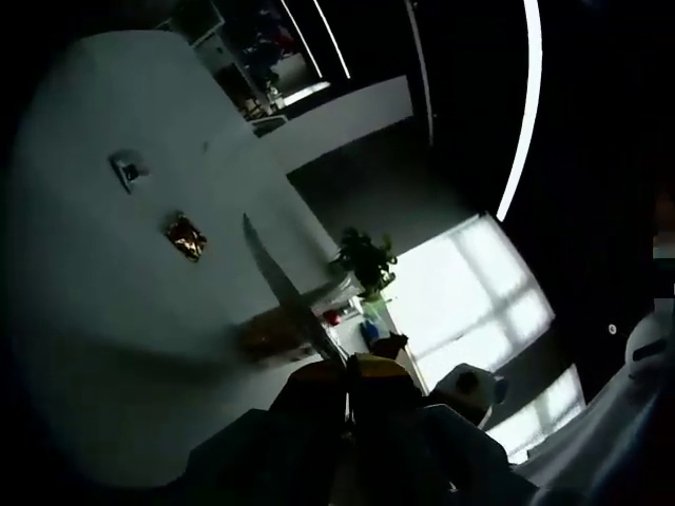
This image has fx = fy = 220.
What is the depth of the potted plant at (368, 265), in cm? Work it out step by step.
Physical size ≈ 27.5 cm
Opposite edges: (337, 259), (389, 270)
Size in pixels = √((389 − 337)² + (270 − 259)²) = 53 px
Distance = focal length × physical size / size in pixels = 220 × 27.5 / 53 = 114.2 cm
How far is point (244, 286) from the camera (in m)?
0.36
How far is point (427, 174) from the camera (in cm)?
308.9
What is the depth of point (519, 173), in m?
1.49
